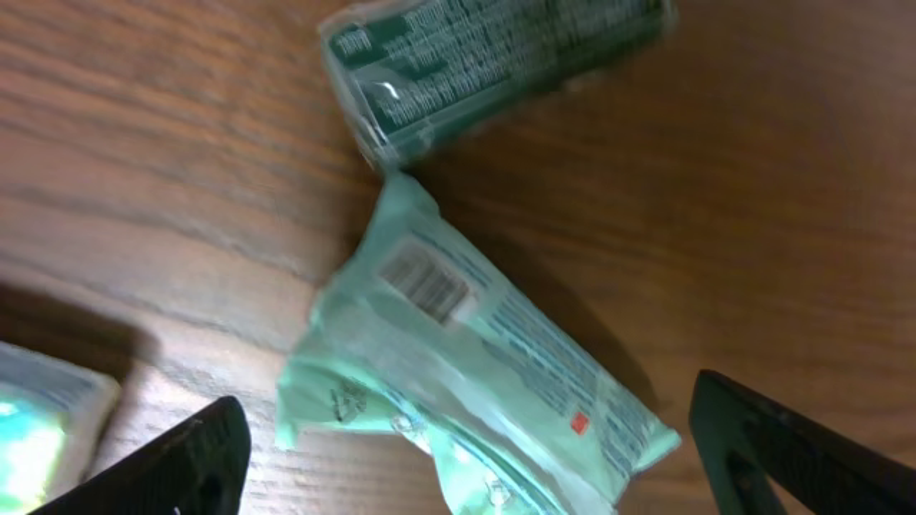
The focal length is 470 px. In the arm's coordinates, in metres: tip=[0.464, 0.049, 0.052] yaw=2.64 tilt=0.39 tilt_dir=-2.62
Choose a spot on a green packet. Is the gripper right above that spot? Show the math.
Green packet: pixel (434, 359)
Spot straight below the gripper: (434, 382)
Offset right in the image ≈ 0.001 m
Offset up in the image ≈ 0.005 m
Image right, in the arm's axes = (cos(yaw), sin(yaw)) = (cos(2.64), sin(2.64)) = (-0.877, 0.481)
Image up, in the arm's axes = (-sin(yaw), cos(yaw)) = (-0.481, -0.877)
Move = offset right × image right + offset up × image up = 0.001 × (-0.877, 0.481) + 0.005 × (-0.481, -0.877) = (-0.003, -0.004) m
Target = tip + move = (0.464, 0.049) + (-0.003, -0.004) = (0.461, 0.045) m
Distance to move = √((-0.003)² + (-0.004)²) = 0.005 m
Lined up (within 0.02 m)? 0.005 < 0.02, so yes
